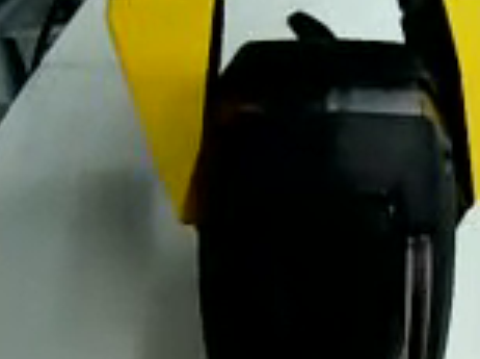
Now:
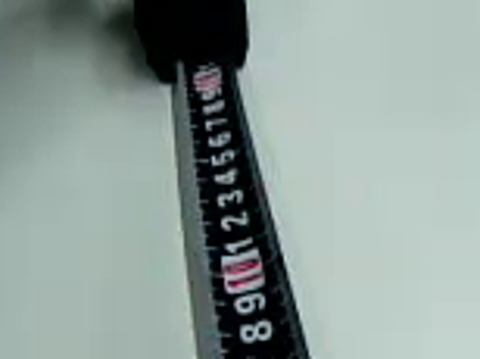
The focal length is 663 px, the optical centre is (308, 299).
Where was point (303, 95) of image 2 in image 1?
out of view
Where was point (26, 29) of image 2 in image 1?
[38, 244]
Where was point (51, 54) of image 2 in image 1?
[63, 333]
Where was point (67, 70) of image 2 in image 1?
out of view
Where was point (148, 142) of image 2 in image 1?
out of view
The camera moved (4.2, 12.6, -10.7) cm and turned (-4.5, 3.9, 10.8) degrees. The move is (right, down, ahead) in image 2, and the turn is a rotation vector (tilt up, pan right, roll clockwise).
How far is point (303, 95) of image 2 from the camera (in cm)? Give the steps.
Same point in image 1: out of view, so can't triangulate
Estimated depth: about 23.9 cm
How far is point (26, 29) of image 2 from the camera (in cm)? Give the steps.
Same point in image 1: (38, 244)
Lens distortion: too large to triangulate
Estimated depth: about 30.6 cm
